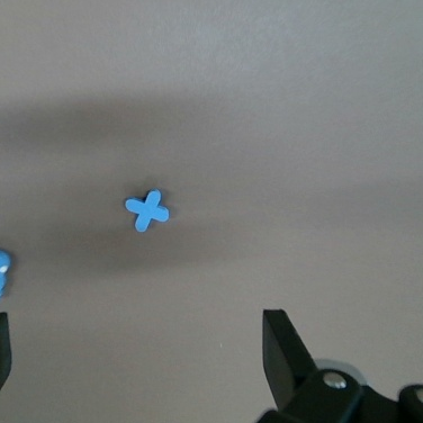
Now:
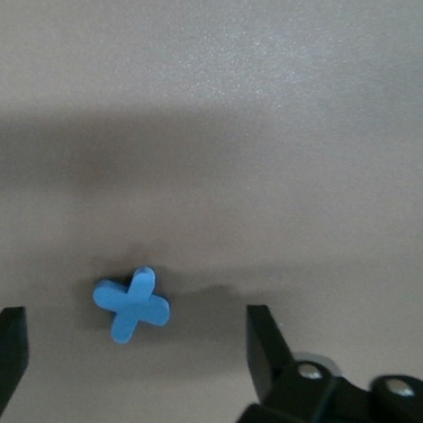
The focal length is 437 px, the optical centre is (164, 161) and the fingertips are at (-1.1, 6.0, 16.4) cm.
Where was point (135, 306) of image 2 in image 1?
[149, 210]
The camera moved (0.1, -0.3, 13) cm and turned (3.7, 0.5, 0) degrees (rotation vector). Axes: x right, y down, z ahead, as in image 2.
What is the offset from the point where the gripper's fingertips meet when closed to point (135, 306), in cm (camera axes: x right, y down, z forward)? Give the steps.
In image 1: (149, 210)
Lens distortion: small
Corrected for the turn = (149, 210) rotated by (-3.7, -0.5, 0) degrees = (145, 239)
Disparity in y = 239 − 306 = -67 px
Pixels from centre = 239 − 161 = 78 px
Depth = (focal length × move down − pixels from centre × move ahead) / disparity = (437 × (-0.3) − 78 × 13) / (-67) = (-131.1 − 1014) / (-67) = -1145.1 / (-67) = 17.1 cm
Right of the camera = (x − centre x) × depth / focal length = (135 − 164) × 17.1 / 437 = -1.1 cm
Down from the camera = (y − centre y) × depth / focal length = (306 − 161) × 17.1 / 437 = 5.7 cm
Offset = (right, down, depth) − fingertips = (-1.1, 5.7, 17.1) − (-1.1, 6.0, 16.4) = (0.0, -0.3, 0.7) cm
Between the fingers? maybe
